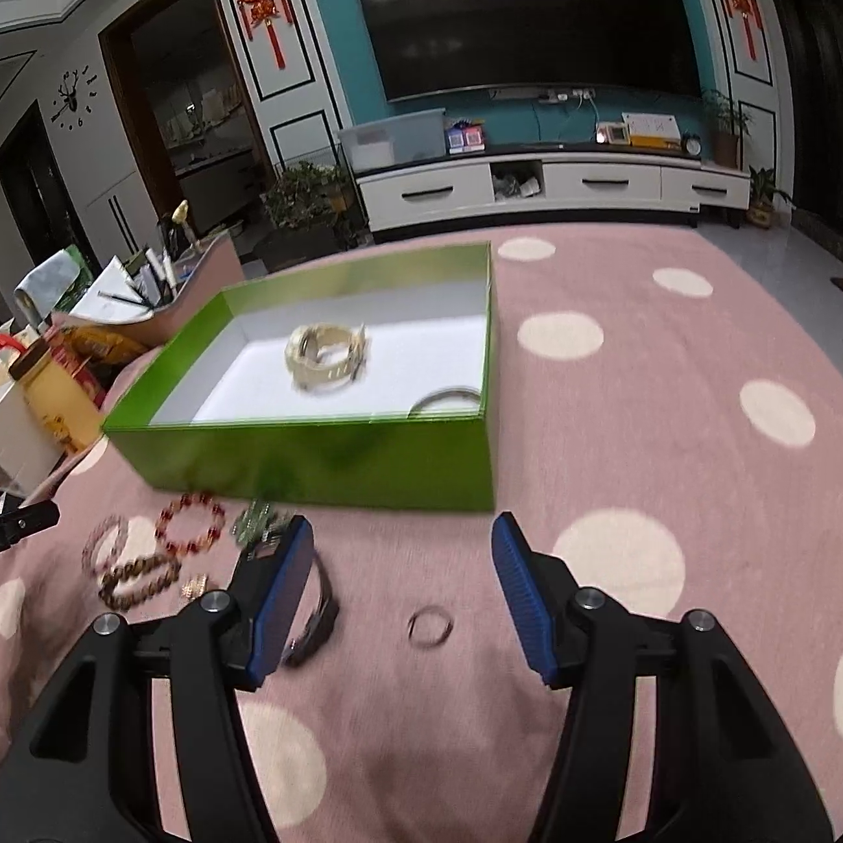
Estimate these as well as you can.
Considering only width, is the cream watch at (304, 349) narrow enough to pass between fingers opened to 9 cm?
Yes
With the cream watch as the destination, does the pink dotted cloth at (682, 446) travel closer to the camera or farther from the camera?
Farther
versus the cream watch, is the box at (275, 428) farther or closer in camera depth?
Closer
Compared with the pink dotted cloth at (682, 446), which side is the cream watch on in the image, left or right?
Left
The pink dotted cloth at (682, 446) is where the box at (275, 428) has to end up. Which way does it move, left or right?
Right
